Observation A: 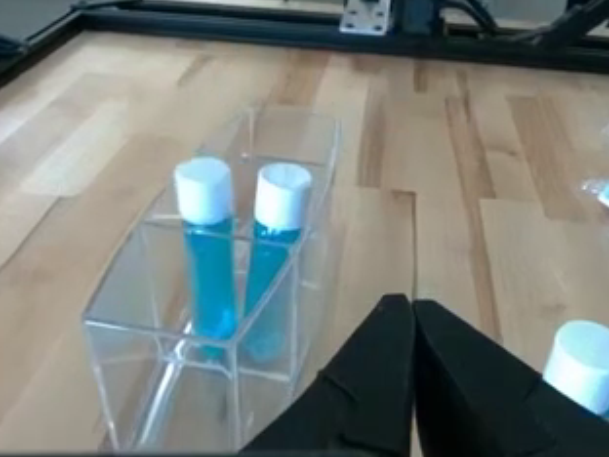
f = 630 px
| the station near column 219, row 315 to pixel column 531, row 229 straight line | 22.6 centimetres |
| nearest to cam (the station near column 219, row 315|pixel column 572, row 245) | the station near column 219, row 315 |
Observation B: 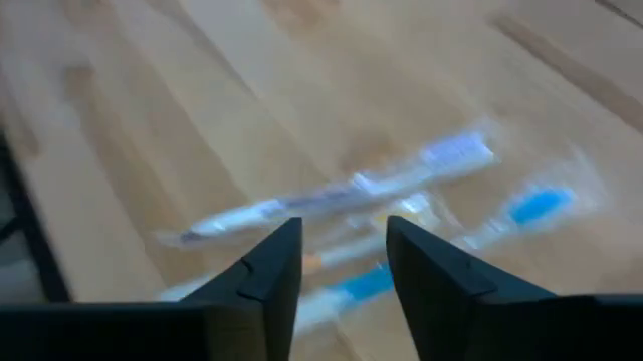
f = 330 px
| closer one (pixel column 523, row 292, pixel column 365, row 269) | pixel column 523, row 292 |
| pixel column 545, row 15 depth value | 18.4 centimetres |
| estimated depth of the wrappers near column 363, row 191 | 18.9 centimetres |
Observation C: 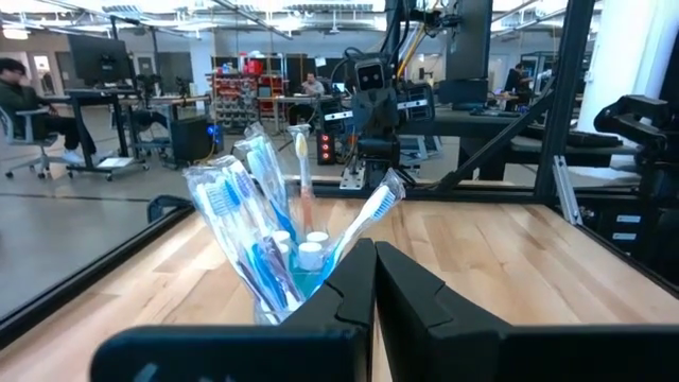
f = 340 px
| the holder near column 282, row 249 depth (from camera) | 31.2 centimetres |
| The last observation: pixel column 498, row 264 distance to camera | 50.5 centimetres |
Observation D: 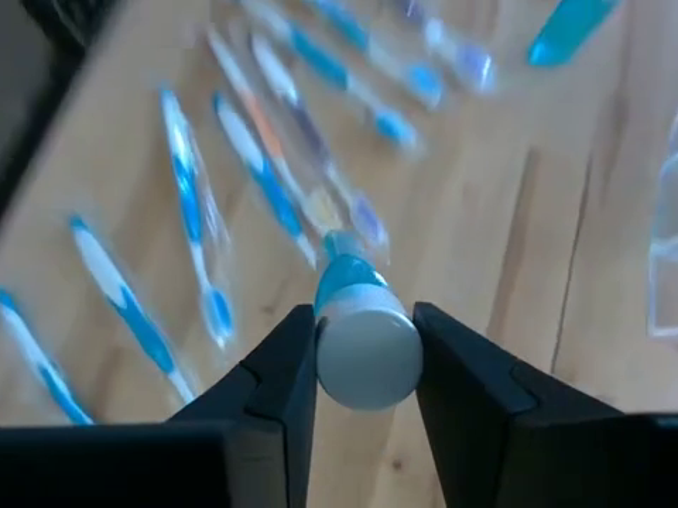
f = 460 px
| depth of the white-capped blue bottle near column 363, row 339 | 8.6 centimetres |
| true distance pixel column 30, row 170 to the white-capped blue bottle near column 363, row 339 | 29.7 centimetres |
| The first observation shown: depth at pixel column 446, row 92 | 60.7 centimetres |
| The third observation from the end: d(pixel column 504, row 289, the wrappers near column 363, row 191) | 12.9 centimetres |
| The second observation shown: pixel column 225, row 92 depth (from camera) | 23.6 centimetres |
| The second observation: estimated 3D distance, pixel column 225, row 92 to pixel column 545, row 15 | 20.6 centimetres |
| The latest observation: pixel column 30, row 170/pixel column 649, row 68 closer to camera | pixel column 30, row 170 |
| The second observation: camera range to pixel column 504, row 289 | 6.1 centimetres |
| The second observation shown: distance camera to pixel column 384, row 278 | 17.4 centimetres |
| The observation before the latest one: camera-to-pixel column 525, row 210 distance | 70.9 centimetres |
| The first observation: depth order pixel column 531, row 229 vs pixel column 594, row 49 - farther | pixel column 594, row 49 |
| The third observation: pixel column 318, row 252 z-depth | 33.9 centimetres |
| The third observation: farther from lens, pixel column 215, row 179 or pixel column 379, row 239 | pixel column 379, row 239 |
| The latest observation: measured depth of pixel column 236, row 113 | 30.8 centimetres |
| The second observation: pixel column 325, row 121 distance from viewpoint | 20.9 centimetres |
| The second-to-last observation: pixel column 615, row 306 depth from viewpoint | 41.8 centimetres |
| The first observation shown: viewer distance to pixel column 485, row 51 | 67.3 centimetres |
